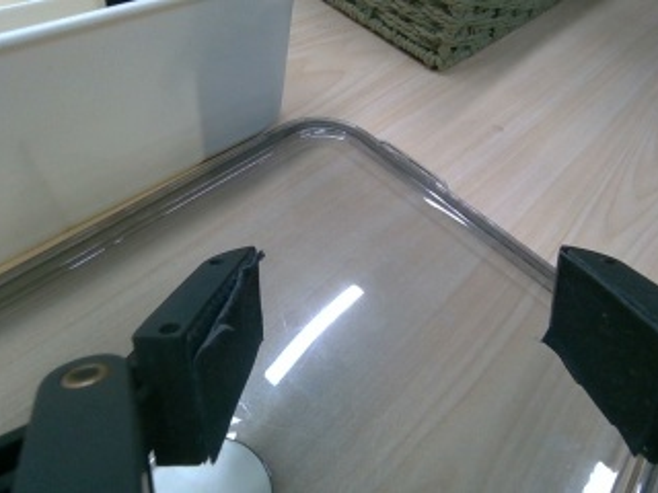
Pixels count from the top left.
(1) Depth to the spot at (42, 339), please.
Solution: Around 14.7 cm.
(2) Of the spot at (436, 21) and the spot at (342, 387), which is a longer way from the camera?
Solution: The spot at (436, 21).
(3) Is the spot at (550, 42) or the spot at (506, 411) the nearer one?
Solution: The spot at (506, 411).
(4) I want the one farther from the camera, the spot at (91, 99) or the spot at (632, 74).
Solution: The spot at (632, 74).
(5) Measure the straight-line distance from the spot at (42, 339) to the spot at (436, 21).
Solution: Around 23.9 cm.
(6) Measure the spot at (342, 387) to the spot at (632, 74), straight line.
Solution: Around 30.5 cm.
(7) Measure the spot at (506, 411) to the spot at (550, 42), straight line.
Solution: Around 27.5 cm.
